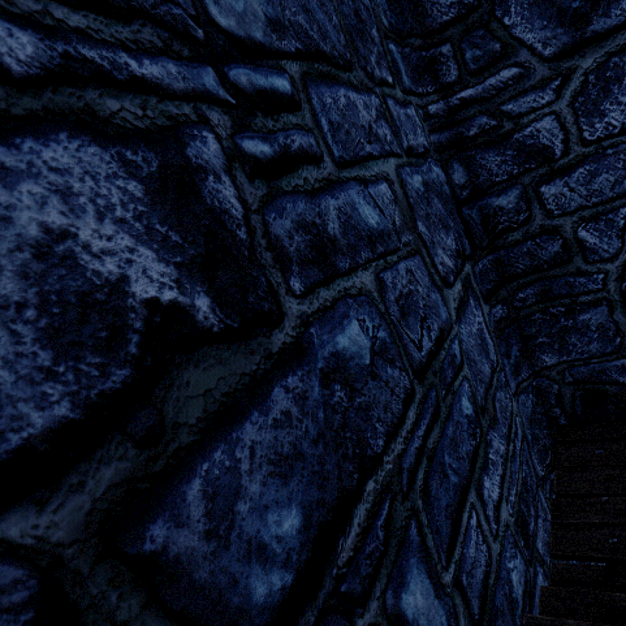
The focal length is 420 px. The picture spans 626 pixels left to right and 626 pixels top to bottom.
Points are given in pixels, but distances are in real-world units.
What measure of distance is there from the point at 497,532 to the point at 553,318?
2.06 meters

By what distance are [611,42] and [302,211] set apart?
9.49 ft

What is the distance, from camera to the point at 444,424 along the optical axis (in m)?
2.03

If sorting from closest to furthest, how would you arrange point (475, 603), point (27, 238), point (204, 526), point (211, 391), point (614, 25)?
point (27, 238)
point (204, 526)
point (211, 391)
point (475, 603)
point (614, 25)

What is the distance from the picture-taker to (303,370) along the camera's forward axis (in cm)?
126

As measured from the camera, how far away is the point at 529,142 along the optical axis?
3.22 m

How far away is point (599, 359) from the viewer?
3.50m

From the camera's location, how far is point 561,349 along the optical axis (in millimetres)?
3615

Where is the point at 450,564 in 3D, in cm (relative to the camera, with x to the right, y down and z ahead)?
(59, 107, 173)

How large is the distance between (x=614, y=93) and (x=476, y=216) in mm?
1213

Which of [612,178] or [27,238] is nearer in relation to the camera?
[27,238]

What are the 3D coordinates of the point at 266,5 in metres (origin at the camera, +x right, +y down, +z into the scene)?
(-0.17, -1.16, 1.61)

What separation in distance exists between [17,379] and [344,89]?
6.19 ft

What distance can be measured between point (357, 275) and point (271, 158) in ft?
1.82

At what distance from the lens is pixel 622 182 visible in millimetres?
3010

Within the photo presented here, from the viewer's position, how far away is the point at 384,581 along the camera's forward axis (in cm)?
133

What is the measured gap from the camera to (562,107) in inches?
120

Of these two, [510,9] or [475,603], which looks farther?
[510,9]

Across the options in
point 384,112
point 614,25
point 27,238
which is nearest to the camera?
point 27,238

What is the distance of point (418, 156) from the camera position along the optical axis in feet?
9.03

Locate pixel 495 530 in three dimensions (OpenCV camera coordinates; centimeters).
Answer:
(102, 122, 226)

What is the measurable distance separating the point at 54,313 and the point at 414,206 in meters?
2.10

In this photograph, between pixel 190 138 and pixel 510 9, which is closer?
pixel 190 138
